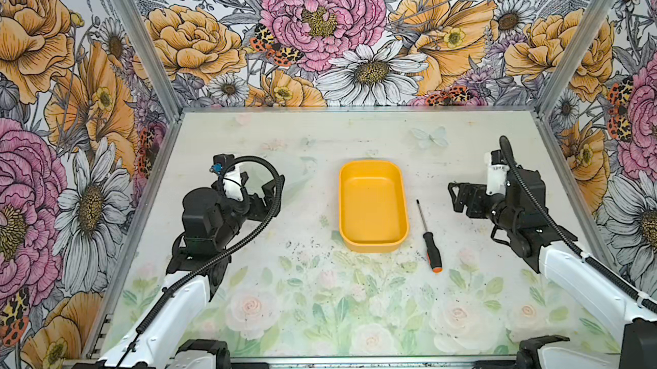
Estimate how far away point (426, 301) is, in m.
0.859
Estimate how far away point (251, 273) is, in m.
0.901
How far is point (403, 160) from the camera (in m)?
1.110
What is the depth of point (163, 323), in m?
0.495
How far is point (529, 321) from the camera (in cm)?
83.8
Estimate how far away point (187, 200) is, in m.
0.641
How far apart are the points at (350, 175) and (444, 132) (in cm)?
35.0
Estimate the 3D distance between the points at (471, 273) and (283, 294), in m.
0.434
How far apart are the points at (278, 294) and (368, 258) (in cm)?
22.1
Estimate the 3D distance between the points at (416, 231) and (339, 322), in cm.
29.0
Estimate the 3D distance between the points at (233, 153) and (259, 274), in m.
0.332
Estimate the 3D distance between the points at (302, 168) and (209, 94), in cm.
41.5
